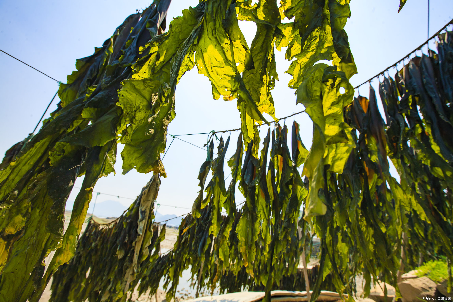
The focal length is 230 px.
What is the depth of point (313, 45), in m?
0.942
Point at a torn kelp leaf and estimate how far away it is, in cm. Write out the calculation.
Position in the image: (325, 128)
Opposite edges: (320, 214), (328, 66)
Apparent size = √((328 − 320)² + (214 − 66)²) = 148 px
True size ≈ 52.1 cm
Depth = focal length × true size / apparent size = 230 × 52.1 / 148 = 81.0 cm
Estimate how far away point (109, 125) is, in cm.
100.2
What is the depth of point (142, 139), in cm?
93.1
